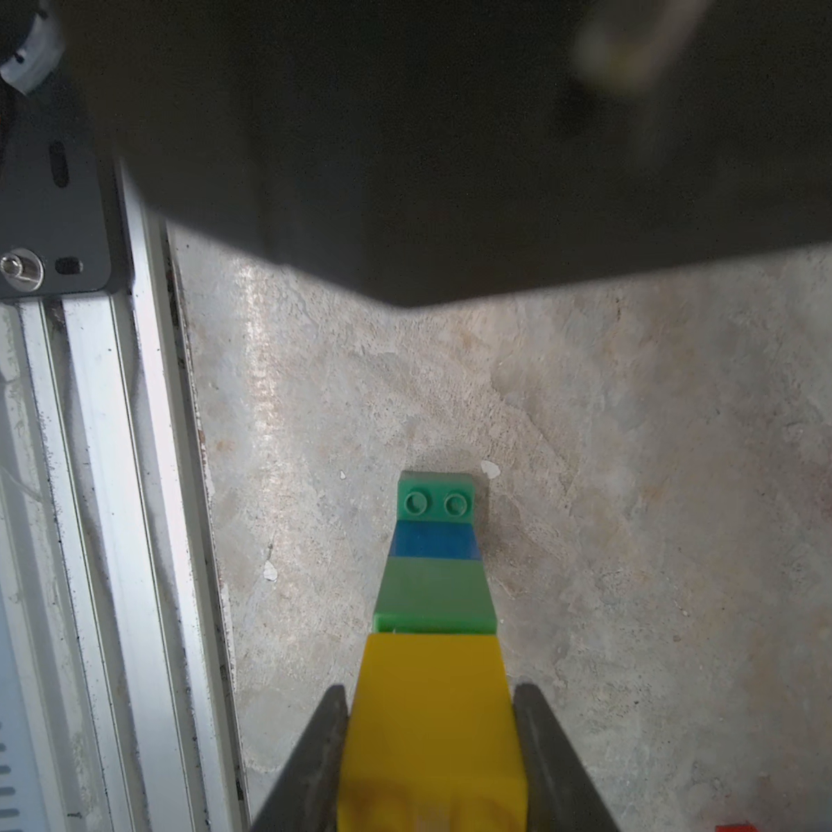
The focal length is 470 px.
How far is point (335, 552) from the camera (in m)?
0.215
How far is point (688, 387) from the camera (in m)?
0.204
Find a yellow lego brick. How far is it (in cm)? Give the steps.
Location: (433, 764)
Edges: (347, 732), (516, 732)
Apparent span = 516 − 347 = 169 px
True span ≈ 3.0 cm
Depth = focal length × true span / apparent span = 470 × 3.0 / 169 = 8.3 cm
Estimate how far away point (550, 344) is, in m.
0.201
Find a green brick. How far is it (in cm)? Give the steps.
Location: (433, 495)
Edges: (398, 494), (474, 499)
Apparent span = √((474 − 398)² + (499 − 494)²) = 76 px
True span ≈ 3.2 cm
Depth = focal length × true span / apparent span = 470 × 3.2 / 76 = 19.8 cm
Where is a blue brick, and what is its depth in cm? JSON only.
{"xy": [424, 539], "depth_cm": 17.4}
